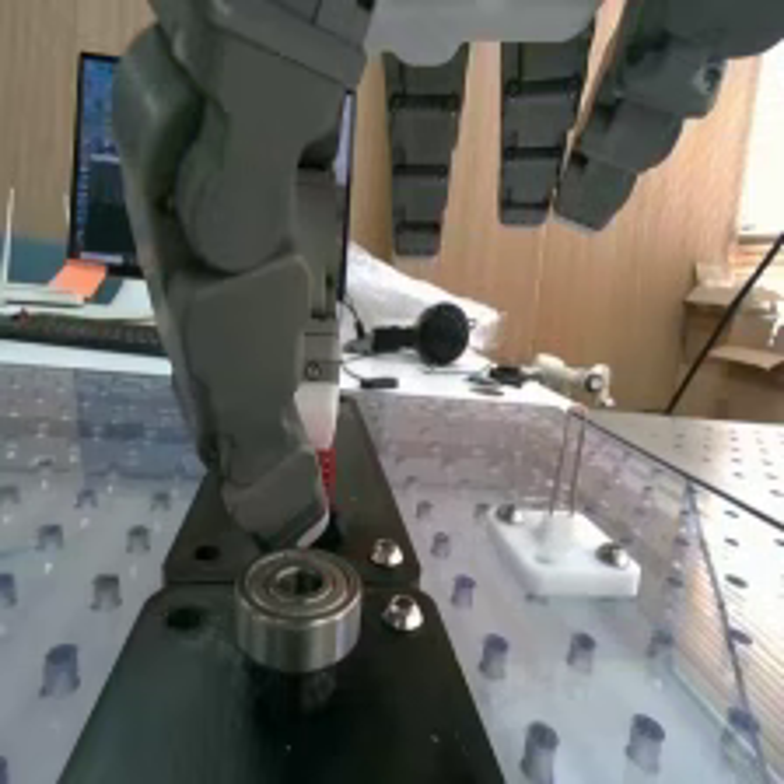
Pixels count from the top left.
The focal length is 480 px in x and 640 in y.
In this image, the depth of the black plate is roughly 91 mm.
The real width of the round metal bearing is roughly 22 mm.
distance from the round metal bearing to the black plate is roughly 23 mm
